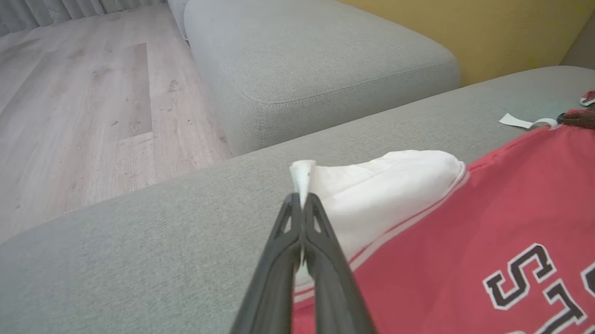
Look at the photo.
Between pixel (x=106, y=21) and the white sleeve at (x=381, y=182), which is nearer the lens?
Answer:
the white sleeve at (x=381, y=182)
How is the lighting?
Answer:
Bright, soft and fairly even
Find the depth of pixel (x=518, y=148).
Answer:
about 237 millimeters
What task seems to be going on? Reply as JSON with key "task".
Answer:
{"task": "handling or folding a garment"}
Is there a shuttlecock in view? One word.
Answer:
No
